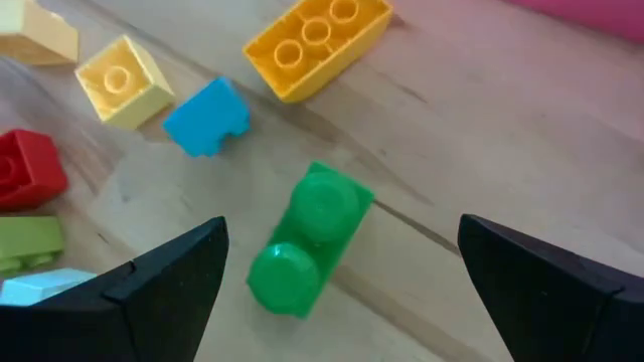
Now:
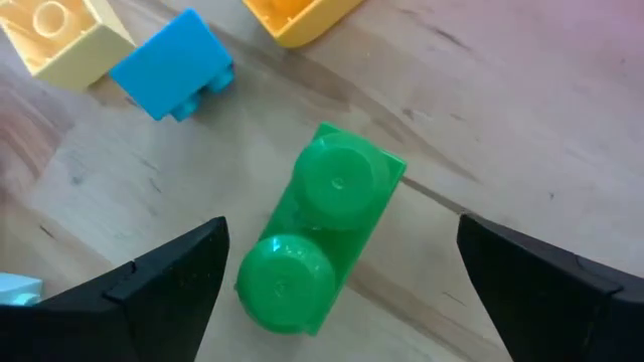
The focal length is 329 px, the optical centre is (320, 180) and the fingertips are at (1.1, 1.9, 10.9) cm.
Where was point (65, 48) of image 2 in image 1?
[126, 102]
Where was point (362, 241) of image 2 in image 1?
[340, 250]
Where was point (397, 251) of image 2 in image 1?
[372, 259]
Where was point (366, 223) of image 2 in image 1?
[341, 236]
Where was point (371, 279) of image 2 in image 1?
[351, 279]
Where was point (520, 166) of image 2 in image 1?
[465, 194]
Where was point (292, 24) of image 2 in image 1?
[293, 89]
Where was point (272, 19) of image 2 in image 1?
[279, 85]
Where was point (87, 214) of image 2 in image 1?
[133, 225]
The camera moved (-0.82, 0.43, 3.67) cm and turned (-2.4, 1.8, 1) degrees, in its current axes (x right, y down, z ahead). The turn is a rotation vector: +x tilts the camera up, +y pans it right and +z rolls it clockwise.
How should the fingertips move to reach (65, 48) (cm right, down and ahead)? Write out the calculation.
Match in image 1: (126, 102)
Lens distortion: small
Corrected for the turn = (126, 102) rotated by (2.4, -1.8, -1) degrees = (108, 89)
Parallax in x = 108 - 65 = 43 px
Pixels from centre = 108 - 320 = -212 px
Depth = (focal length * move right - pixels from centre * move ahead) / parallax = (329 * (-0.82) - (-212) * 3.67) / 43 = (-269.78 - (-778.04)) / 43 = 508.26 / 43 = 11.8 cm
Right of the camera ≈ -9.3 cm
Down from the camera ≈ -4.8 cm
From the fingertips = (right, down, depth) - fingertips = (-9.3, -4.8, 11.8) - (1.1, 1.9, 10.9) = (-10.4, -6.7, 0.9) cm
Between the fingers? no
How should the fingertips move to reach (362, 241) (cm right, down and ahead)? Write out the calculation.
Match in image 1: (340, 250)
Lens distortion: small
Corrected for the turn = (340, 250) rotated by (2.4, -1.8, -1) degrees = (331, 235)
Parallax in x = 331 - 362 = -31 px
Pixels from centre = 331 - 320 = 11 px
Depth = (focal length * move right - pixels from centre * move ahead) / parallax = (329 * (-0.82) - 11 * 3.67) / (-31) = (-269.78 - 40.37) / (-31) = -310.15 / (-31) = 10.0 cm
Right of the camera = (x - centre x) * depth / focal length = (362 - 320) * 10.0 / 329 = 1.3 cm
Down from the camera = (y - centre y) * depth / focal length = (241 - 180) * 10.0 / 329 = 1.9 cm
From the fingertips = (right, down, depth) - fingertips = (1.3, 1.9, 10.0) - (1.1, 1.9, 10.9) = (0.2, 0.0, -0.9) cm
Between the fingers? yes
